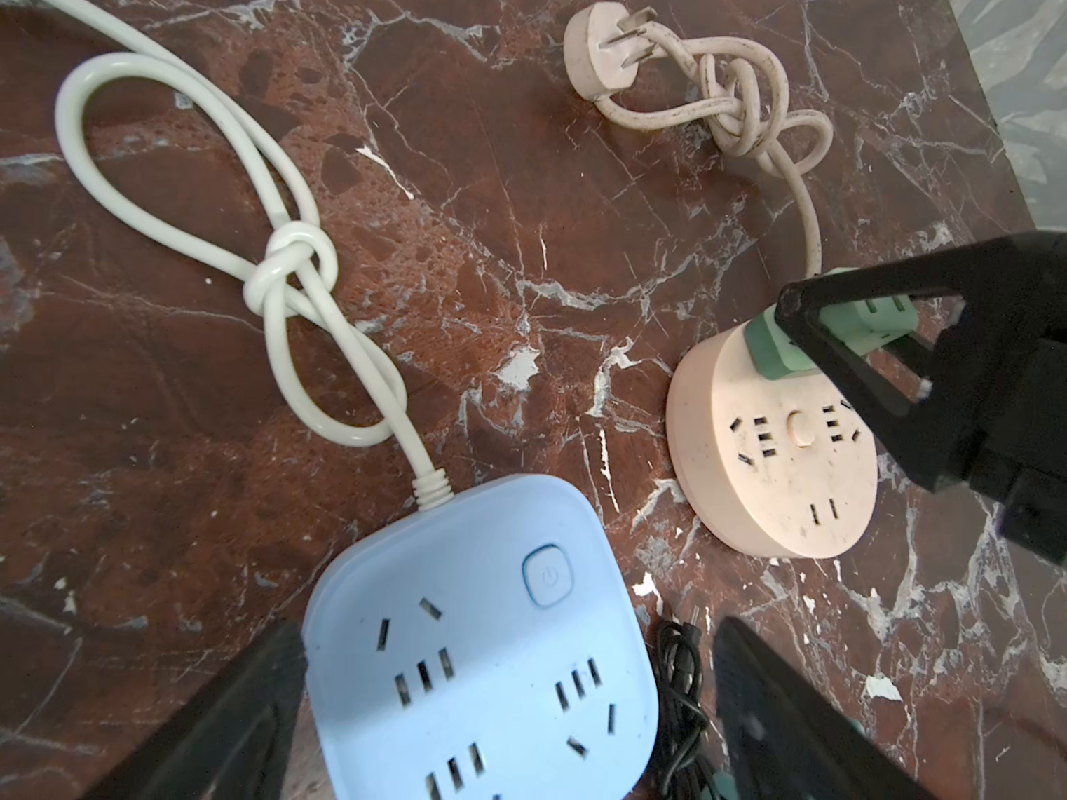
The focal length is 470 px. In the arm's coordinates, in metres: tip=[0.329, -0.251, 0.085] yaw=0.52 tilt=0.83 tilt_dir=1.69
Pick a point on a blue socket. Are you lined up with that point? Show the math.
Blue socket: at (467, 600)
Going straight down, the gripper lands at: (442, 612)
Gap right in the picture ≈ 0.007 m
Gap up in the picture ≈ 0.003 m
Picture right, in the arm's axes = (cos(yaw), sin(yaw)) = (cos(0.52), sin(0.52)) = (0.868, 0.497)
Picture up, in the arm's axes = (-sin(yaw), cos(yaw)) = (-0.497, 0.868)
Move = gap right * picture right + gap up * picture up = 0.007 * (0.868, 0.497) + 0.003 * (-0.497, 0.868) = (0.005, 0.006) m
Target = tip + move = (0.329, -0.251) + (0.005, 0.006) = (0.334, -0.245) m
Length of the move = sqrt(0.005^2 + 0.006^2) = 0.008 m
Lined up (within 0.02 m)? 0.008 < 0.02, so yes
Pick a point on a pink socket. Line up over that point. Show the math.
Pink socket: at (779, 468)
Going straight down, the gripper lands at: (442, 612)
Gap right in the picture ≈ 0.146 m
Gap up in the picture ≈ 0.043 m
Picture right, in the arm's axes = (cos(yaw), sin(yaw)) = (cos(0.52), sin(0.52)) = (0.868, 0.497)
Picture up, in the arm's axes = (-sin(yaw), cos(yaw)) = (-0.497, 0.868)
Move = gap right * picture right + gap up * picture up = 0.146 * (0.868, 0.497) + 0.043 * (-0.497, 0.868) = (0.105, 0.110) m
Target = tip + move = (0.329, -0.251) + (0.105, 0.110) = (0.434, -0.141) m
Length of the move = sqrt(0.105^2 + 0.110^2) = 0.152 m
Lined up before moving (within 0.02 m)? 0.152 >= 0.02, so no
